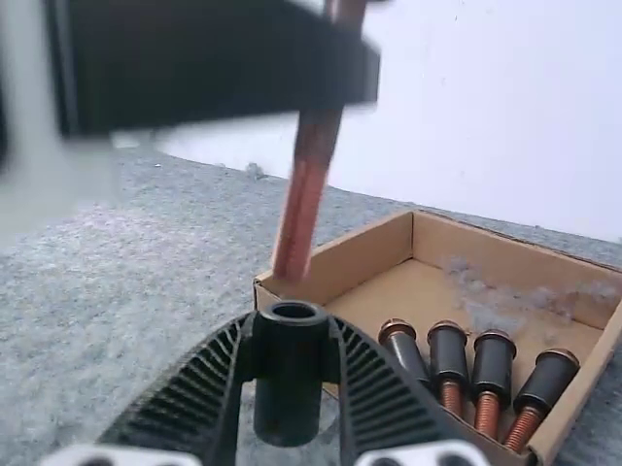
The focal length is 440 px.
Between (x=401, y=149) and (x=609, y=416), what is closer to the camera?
(x=609, y=416)

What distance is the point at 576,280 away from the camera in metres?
0.254

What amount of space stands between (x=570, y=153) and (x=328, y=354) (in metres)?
0.324

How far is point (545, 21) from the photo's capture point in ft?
1.056

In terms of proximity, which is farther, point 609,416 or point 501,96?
point 501,96

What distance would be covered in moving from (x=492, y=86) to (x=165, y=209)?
11.85 inches

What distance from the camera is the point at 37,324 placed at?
0.861 feet

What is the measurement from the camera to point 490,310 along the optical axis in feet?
0.869

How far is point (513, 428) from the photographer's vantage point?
18.1cm

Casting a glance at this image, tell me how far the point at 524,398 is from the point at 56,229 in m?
0.365

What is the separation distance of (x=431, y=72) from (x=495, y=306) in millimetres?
209

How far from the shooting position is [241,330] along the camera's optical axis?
0.111 meters

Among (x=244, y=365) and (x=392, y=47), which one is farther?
(x=392, y=47)

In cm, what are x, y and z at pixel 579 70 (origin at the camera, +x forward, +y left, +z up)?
(32.4, -20.1, 11.7)

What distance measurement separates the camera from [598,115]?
329mm

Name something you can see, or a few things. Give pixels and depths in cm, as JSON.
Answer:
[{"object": "cardboard box", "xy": [504, 258], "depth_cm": 27.5}, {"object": "black sleeve", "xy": [288, 374], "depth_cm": 11.2}]

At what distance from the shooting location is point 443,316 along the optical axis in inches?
10.33

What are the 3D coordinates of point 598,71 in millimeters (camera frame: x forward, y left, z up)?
(319, -212, 115)
